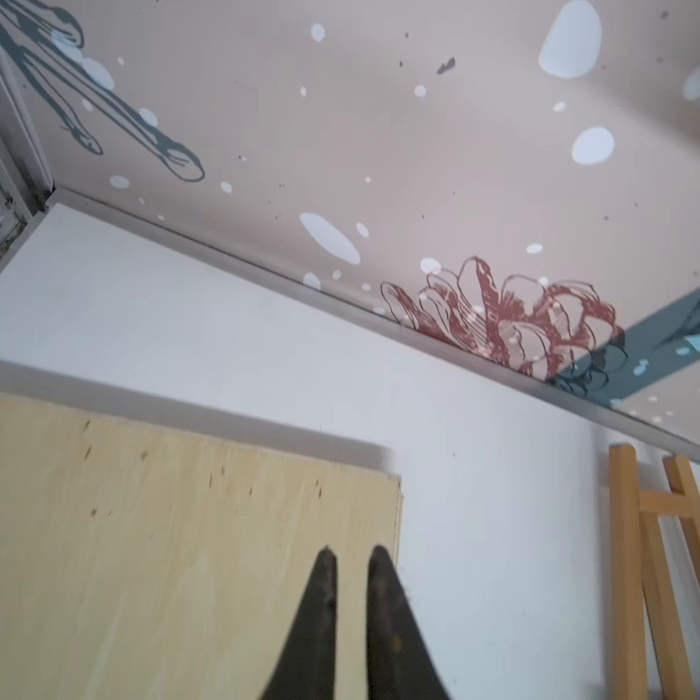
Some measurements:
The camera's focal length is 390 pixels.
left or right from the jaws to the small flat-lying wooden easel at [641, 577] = right
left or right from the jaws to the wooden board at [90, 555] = left
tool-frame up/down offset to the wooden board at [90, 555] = down 12.5 cm
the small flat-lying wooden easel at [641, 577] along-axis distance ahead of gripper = 16.7 cm
